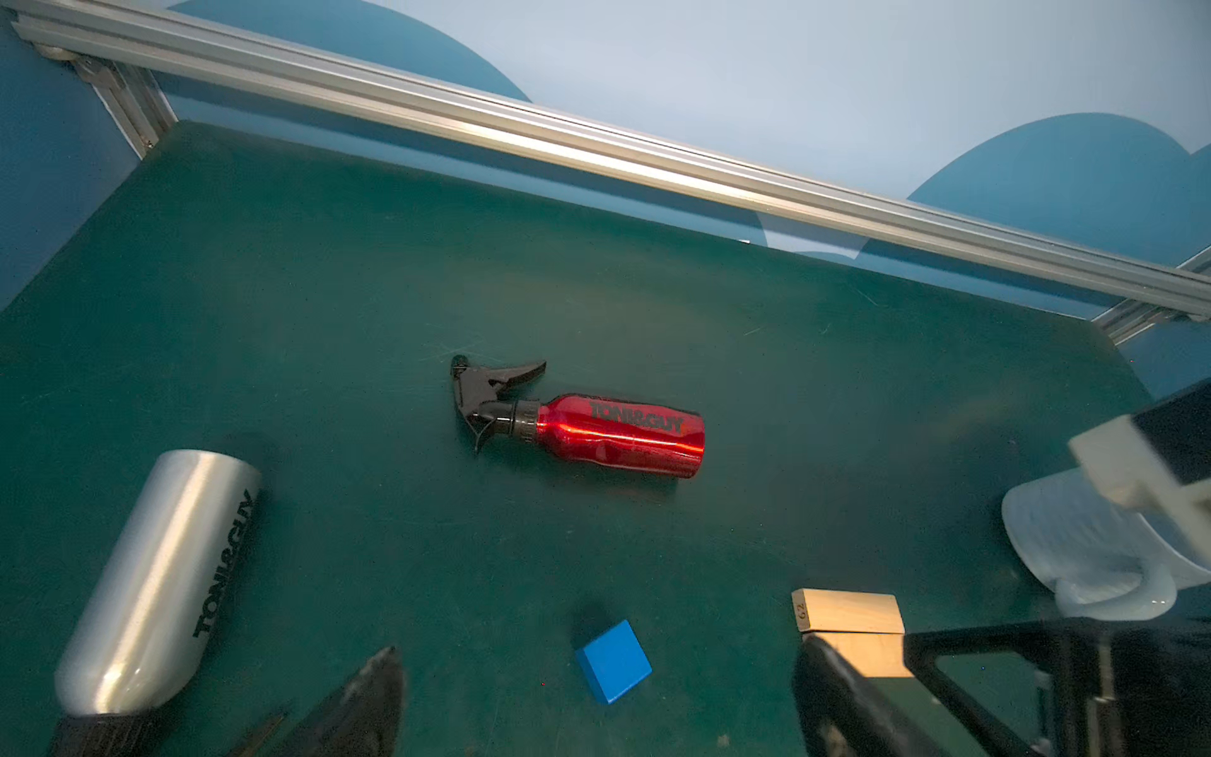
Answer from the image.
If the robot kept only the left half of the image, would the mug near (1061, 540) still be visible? no
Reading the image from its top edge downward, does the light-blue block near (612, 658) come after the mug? yes
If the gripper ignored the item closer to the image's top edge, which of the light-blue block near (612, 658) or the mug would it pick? the light-blue block
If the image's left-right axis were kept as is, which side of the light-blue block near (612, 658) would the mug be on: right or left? right
